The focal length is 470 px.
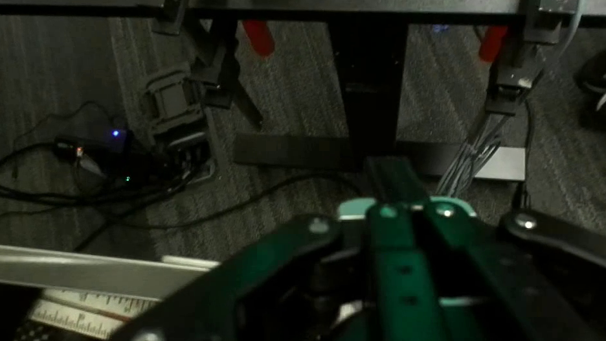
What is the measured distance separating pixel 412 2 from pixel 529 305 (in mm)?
243

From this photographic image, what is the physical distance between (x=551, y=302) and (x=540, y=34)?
0.21m

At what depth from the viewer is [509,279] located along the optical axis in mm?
88

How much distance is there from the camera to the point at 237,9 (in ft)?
1.02

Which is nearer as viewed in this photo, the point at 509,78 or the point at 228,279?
the point at 228,279

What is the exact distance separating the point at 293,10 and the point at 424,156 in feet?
2.41

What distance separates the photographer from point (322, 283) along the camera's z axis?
11.2 centimetres

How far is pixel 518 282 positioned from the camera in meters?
0.09

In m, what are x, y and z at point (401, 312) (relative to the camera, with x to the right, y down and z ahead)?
(0.017, 0.024, 0.079)

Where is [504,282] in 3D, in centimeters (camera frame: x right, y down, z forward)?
(3.7, 2.1, 8.7)

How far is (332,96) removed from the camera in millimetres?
1107

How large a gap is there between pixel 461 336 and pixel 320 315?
0.04 meters

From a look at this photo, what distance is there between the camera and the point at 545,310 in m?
0.08

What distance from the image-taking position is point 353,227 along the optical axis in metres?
0.12

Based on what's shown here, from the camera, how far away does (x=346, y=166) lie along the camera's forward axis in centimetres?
104.9

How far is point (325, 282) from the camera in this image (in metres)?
0.11

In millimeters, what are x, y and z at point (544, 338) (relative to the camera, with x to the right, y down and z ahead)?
(37, 26, 72)

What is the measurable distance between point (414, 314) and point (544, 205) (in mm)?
1000
